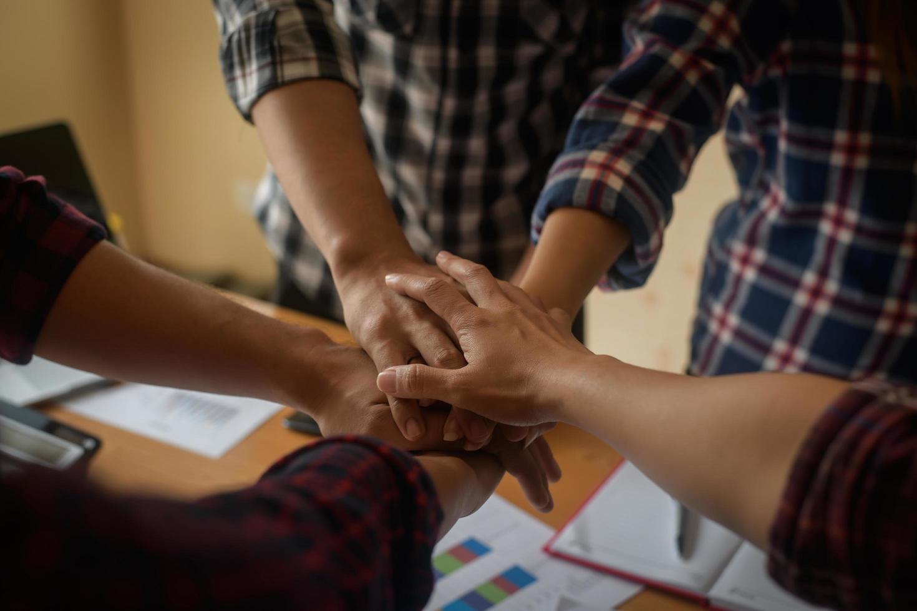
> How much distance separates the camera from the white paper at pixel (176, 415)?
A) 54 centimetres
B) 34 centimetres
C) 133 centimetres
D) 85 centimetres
C
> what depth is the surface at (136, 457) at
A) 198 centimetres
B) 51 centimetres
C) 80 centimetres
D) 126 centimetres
D
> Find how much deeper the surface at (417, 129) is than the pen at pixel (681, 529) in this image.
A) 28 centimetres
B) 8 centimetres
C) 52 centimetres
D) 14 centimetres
A
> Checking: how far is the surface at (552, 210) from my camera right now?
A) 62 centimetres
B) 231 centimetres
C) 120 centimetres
C
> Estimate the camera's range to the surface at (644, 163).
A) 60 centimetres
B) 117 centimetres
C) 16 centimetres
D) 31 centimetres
B
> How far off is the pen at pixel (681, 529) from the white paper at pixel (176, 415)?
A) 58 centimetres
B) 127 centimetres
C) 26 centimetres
A
